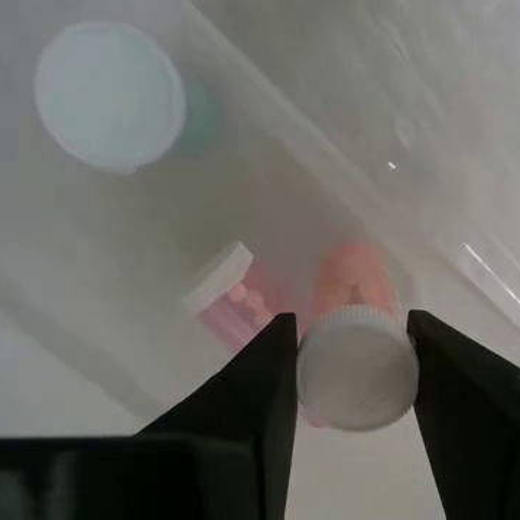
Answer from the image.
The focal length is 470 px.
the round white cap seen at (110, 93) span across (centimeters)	3
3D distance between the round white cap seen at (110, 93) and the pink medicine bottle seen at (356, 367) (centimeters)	7
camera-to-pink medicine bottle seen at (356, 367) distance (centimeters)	10
